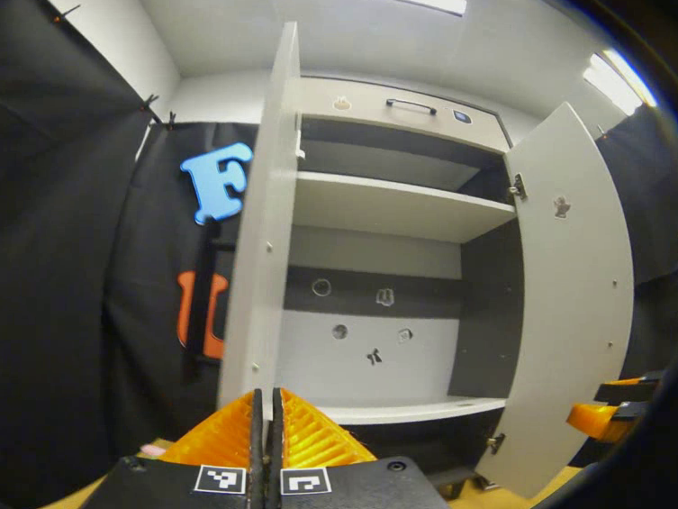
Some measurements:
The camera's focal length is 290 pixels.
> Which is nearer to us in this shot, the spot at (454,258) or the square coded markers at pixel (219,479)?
The square coded markers at pixel (219,479).
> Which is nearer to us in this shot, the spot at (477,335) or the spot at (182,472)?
The spot at (182,472).
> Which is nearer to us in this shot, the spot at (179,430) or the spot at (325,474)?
The spot at (325,474).
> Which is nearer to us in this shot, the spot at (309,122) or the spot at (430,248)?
The spot at (309,122).
